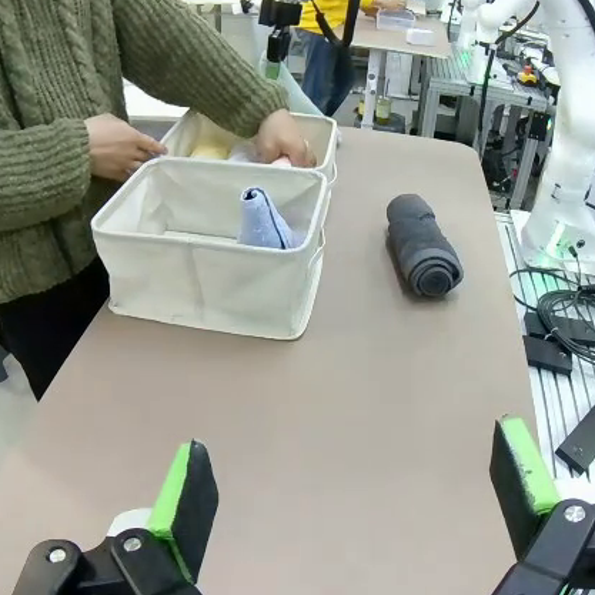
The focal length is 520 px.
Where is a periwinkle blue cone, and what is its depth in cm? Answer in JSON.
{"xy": [264, 219], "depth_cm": 58.8}
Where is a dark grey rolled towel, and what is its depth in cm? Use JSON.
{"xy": [424, 244], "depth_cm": 72.1}
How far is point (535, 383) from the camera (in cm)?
81.4
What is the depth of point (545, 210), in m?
1.049
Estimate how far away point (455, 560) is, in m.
0.446
